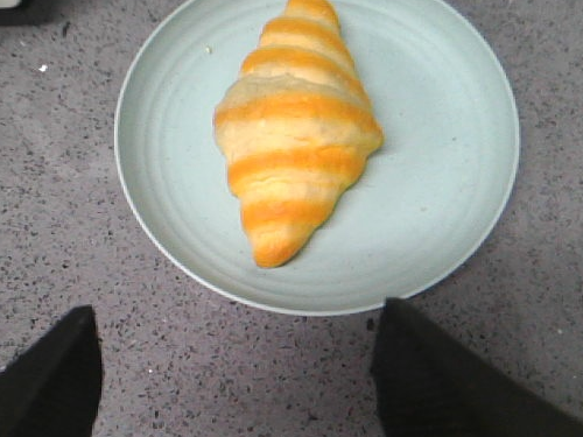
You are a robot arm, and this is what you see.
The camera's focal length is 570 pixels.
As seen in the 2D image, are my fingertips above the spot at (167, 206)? No.
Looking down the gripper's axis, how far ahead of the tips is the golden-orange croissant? Around 15.9 centimeters forward.
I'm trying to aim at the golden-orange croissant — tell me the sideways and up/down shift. Shift 2.8 centimeters right and 0.3 centimeters up.
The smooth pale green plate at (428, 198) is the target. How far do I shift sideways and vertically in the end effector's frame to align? Aligning the claw with the smooth pale green plate at (428, 198) in the tool frame takes 9.7 centimeters right and 3.7 centimeters down.
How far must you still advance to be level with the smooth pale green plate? Looks like 17.4 centimeters.
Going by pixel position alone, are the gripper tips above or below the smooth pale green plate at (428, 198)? The gripper tips appear below the smooth pale green plate at (428, 198) in the image.
